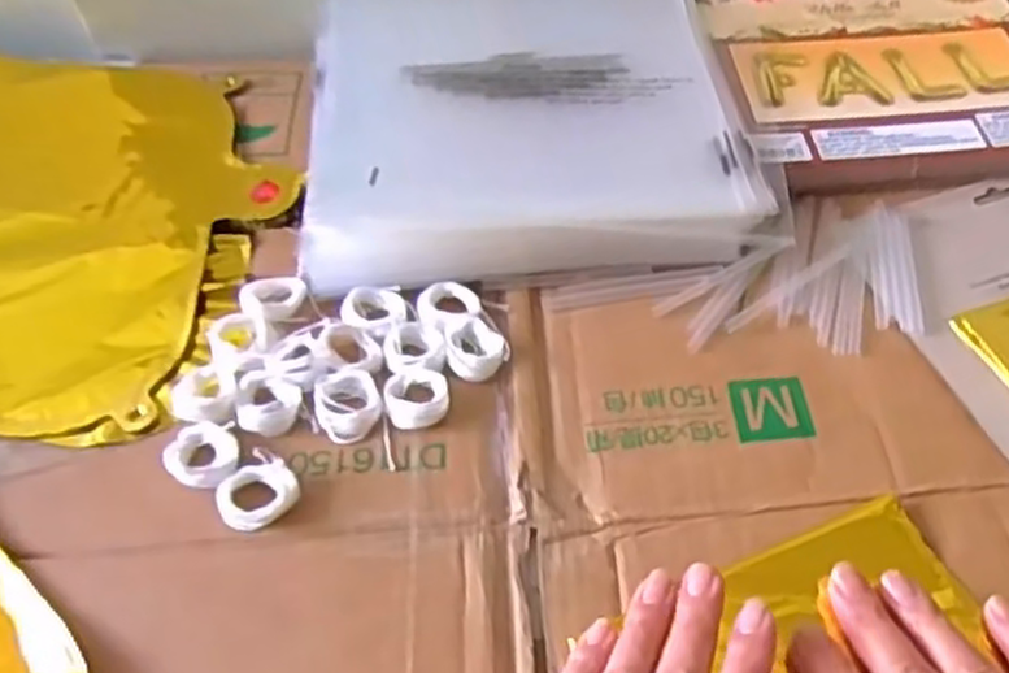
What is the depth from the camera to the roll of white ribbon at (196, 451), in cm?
39.9
